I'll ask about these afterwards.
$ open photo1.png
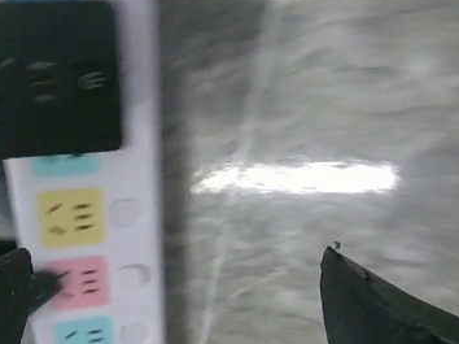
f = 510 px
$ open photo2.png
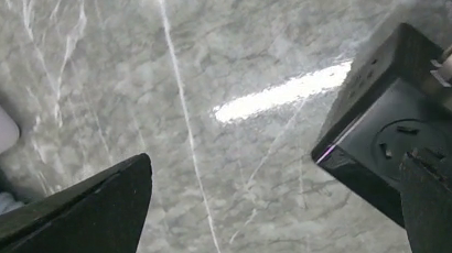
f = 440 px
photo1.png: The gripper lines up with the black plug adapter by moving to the left.
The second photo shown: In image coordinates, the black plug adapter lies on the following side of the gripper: right.
